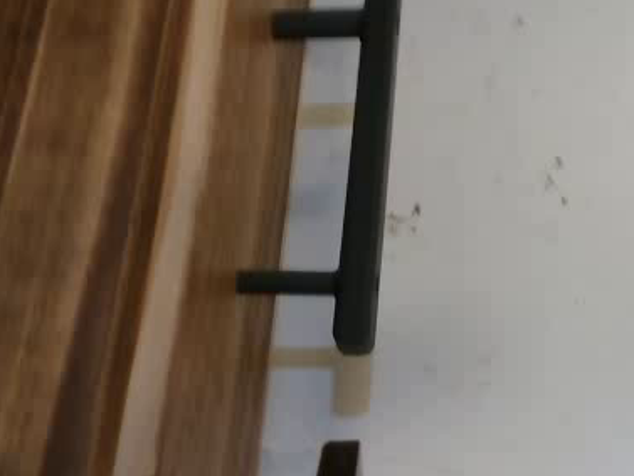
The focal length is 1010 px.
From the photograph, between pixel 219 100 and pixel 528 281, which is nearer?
pixel 219 100

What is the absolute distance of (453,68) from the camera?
1.726 ft

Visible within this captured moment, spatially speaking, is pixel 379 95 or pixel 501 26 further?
pixel 501 26

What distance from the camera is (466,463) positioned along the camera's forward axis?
43.0cm

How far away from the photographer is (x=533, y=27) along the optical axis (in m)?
0.525

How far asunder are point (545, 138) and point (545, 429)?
0.484 ft

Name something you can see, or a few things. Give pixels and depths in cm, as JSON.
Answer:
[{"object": "box", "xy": [44, 207], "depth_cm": 34.7}]

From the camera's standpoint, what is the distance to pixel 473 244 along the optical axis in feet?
1.565

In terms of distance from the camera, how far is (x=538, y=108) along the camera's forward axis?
50.3 cm

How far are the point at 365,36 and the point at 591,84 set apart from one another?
0.418 ft

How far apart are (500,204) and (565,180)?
3.3 cm

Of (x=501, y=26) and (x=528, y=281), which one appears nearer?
(x=528, y=281)

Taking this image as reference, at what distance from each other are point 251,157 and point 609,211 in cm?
16.8

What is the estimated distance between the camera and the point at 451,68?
0.526 metres

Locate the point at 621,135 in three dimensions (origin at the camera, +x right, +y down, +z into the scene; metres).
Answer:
(0.146, -0.050, 0.484)

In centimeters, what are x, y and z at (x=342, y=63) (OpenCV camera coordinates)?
(1.4, -9.2, 54.4)

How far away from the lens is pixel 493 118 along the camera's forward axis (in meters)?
0.506

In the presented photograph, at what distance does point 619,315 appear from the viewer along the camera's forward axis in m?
0.443
